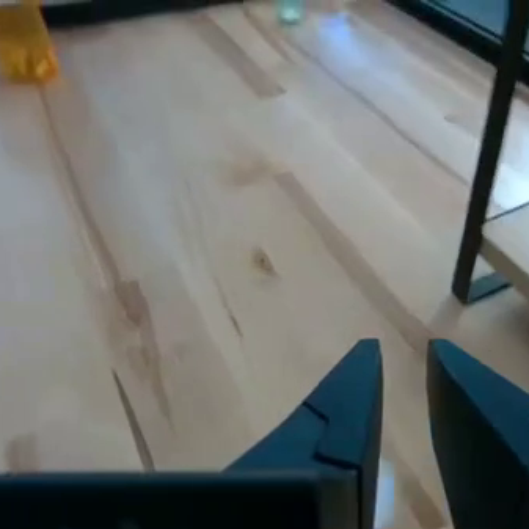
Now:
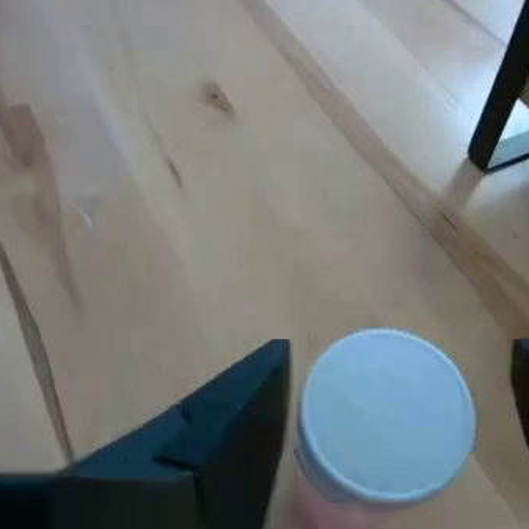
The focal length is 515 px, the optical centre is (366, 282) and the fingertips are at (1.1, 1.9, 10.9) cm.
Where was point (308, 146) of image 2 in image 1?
[330, 295]
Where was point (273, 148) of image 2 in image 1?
[304, 299]
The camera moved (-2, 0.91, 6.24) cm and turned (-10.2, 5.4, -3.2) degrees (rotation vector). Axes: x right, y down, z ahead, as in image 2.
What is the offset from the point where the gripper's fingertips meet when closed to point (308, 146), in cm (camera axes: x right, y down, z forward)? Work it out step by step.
In image 1: (330, 295)
Lens distortion: small
Corrected for the turn = (330, 295) rotated by (10.2, -5.4, 3.2) degrees = (282, 199)
Disparity in y = 199 − 146 = 53 px
Pixels from centre = 199 − 282 = -83 px
Depth = (focal length × move down − pixels from centre × move ahead) / disparity = (515 × 0.91 − (-83) × 6.24) / 53 = (468.65 − (-517.92)) / 53 = 986.57 / 53 = 18.6 cm
Right of the camera = (x − centre x) × depth / focal length = (308 − 366) × 18.6 / 515 = -2.1 cm
Down from the camera = (y − centre y) × depth / focal length = (146 − 282) × 18.6 / 515 = -4.9 cm
Offset = (right, down, depth) − fingertips = (-2.1, -4.9, 18.6) − (1.1, 1.9, 10.9) = (-3.2, -6.8, 7.7) cm
Between the fingers? no
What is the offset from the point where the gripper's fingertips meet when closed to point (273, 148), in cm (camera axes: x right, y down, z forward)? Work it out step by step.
In image 1: (304, 299)
Lens distortion: small
Corrected for the turn = (304, 299) rotated by (10.2, -5.4, 3.2) degrees = (255, 201)
Disparity in y = 201 − 148 = 53 px
Pixels from centre = 201 − 282 = -81 px
Depth = (focal length × move down − pixels from centre × move ahead) / disparity = (515 × 0.91 − (-81) × 6.24) / 53 = (468.65 − (-505.44)) / 53 = 974.09 / 53 = 18.4 cm
Right of the camera = (x − centre x) × depth / focal length = (273 − 366) × 18.4 / 515 = -3.3 cm
Down from the camera = (y − centre y) × depth / focal length = (148 − 282) × 18.4 / 515 = -4.8 cm
Offset = (right, down, depth) − fingertips = (-3.3, -4.8, 18.4) − (1.1, 1.9, 10.9) = (-4.4, -6.7, 7.5) cm
Between the fingers? no
